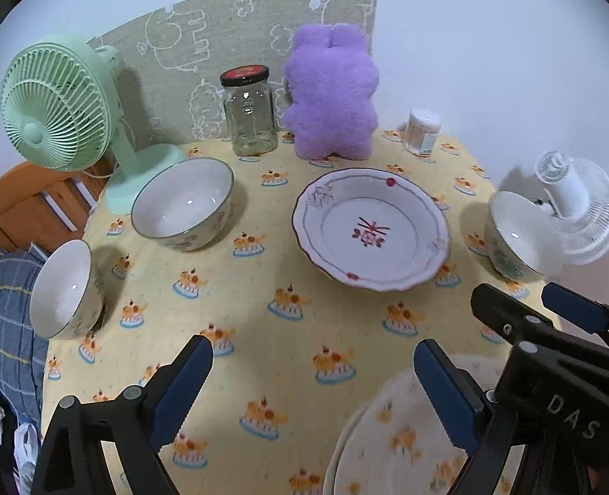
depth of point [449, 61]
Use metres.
The distance from the camera to point [449, 61] is 0.335 metres.
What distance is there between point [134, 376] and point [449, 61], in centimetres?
Straight-line distance, point [134, 376] to point [449, 61]: 65.7 centimetres.
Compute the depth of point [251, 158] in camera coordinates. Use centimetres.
Looking through the camera, point [251, 158] is about 40.6 centimetres away.
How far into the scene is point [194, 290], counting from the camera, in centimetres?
In camera coordinates, point [194, 290] has a depth of 27.1 centimetres.
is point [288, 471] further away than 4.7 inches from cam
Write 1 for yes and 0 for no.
1
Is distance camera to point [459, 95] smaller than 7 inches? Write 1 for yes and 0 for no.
0
